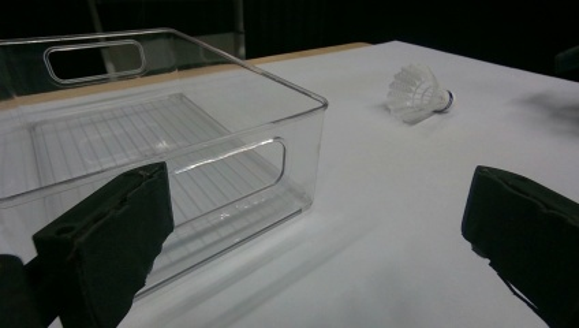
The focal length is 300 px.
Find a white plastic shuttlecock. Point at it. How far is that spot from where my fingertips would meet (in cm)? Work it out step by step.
Where the fingertips would meet: pixel (314, 183), depth ≈ 11.4 cm
White plastic shuttlecock: pixel (418, 99), depth ≈ 34.0 cm
Forward = object depth - fingertip depth = 34.0 - 11.4 = 22.6 cm
Right of the fingertips ≈ 13.9 cm
Down from the fingertips ≈ -8.2 cm
Total distance = √(forward² + right² + down²) = √(22.6² + 13.9² + (-8.2)²) = 27.8 cm
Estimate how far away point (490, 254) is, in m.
0.079
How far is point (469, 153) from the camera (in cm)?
28.7
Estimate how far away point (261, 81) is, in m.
0.218
